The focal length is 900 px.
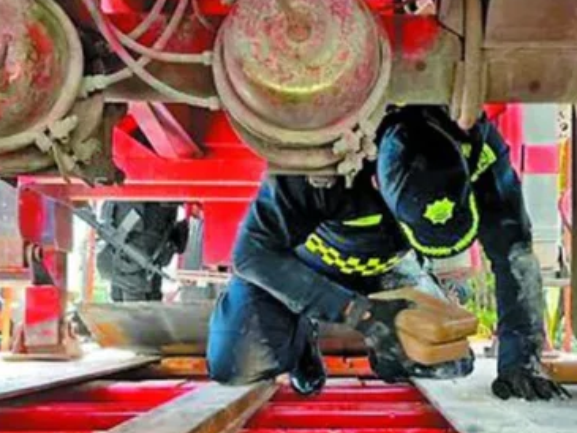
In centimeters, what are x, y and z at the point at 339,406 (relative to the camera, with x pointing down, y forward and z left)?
(47, 218, -12)

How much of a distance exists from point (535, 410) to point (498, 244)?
0.80 m

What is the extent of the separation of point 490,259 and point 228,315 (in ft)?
3.35

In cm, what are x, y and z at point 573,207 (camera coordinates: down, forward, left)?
(-2, 213, -69)

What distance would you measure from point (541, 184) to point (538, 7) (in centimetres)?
206

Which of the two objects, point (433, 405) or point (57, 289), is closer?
point (433, 405)

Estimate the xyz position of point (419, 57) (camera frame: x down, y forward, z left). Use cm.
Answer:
(-26, 148, -22)

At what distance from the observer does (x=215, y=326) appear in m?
3.17

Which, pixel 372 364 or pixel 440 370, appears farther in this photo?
pixel 372 364

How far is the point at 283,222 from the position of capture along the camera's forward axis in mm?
2812

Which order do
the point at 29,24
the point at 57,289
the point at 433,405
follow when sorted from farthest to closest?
the point at 57,289
the point at 433,405
the point at 29,24

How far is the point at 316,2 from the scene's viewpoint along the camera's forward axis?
1.34 metres

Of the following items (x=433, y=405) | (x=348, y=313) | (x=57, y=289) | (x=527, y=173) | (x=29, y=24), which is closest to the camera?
(x=29, y=24)

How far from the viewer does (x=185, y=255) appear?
7.15 meters

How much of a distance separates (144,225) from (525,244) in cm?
359

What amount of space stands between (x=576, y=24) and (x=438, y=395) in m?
0.96

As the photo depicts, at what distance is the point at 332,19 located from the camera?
134cm

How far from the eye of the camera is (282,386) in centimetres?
297

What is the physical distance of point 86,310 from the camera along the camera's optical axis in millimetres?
3837

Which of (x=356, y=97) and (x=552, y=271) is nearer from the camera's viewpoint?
(x=356, y=97)

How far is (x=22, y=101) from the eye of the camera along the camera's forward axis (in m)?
1.38

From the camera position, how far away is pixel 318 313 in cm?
261

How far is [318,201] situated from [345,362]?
3.50 ft
